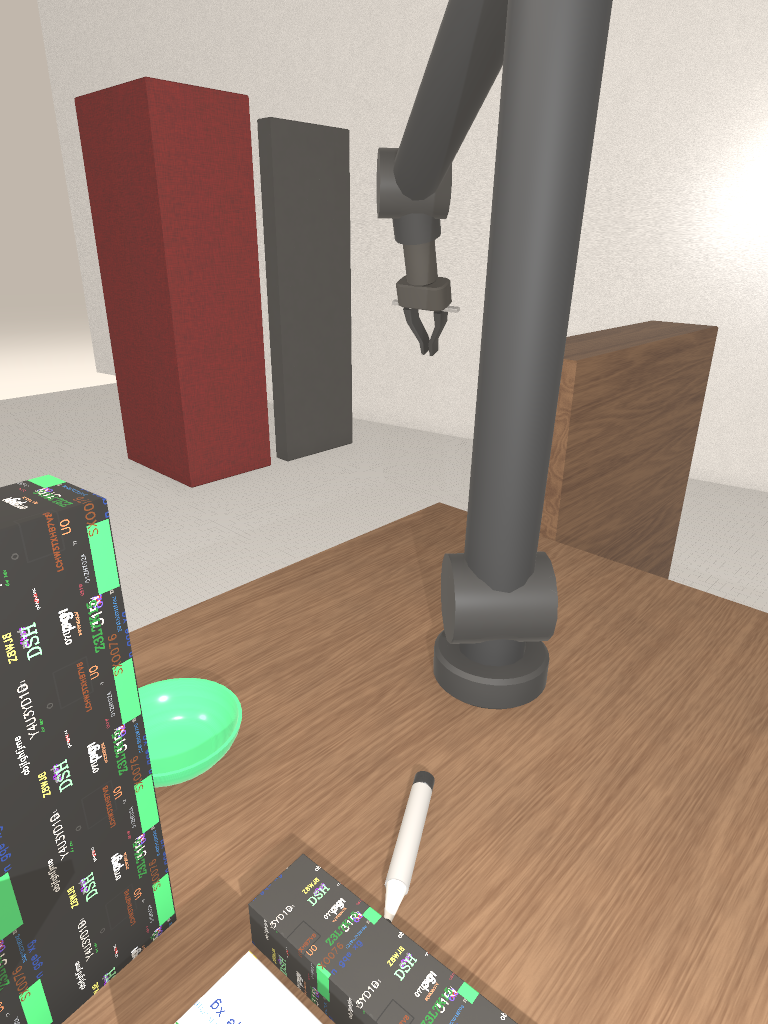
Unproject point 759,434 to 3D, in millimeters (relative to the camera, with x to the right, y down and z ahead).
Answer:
(1655, -342, 2888)

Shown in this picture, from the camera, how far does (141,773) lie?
376 millimetres

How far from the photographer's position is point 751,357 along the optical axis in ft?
9.222

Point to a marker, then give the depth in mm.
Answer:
(408, 843), 468 mm

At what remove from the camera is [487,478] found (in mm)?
557

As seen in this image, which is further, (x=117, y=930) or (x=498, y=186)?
(x=498, y=186)

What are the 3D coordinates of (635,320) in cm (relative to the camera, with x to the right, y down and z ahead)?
(115.7, -88.1, 301.5)

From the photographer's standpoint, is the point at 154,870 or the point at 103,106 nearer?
the point at 154,870

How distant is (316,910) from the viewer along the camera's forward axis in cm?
39.9

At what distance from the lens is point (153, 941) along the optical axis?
41.8cm

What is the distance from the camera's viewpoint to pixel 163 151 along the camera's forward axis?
2441 mm

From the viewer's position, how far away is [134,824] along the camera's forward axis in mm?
381

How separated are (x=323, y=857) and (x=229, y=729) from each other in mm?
147

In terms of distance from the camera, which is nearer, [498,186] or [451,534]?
[498,186]

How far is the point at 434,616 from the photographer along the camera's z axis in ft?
2.558

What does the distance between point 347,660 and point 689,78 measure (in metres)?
2.974

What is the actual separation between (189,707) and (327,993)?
0.293 m

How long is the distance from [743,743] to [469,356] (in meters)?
3.118
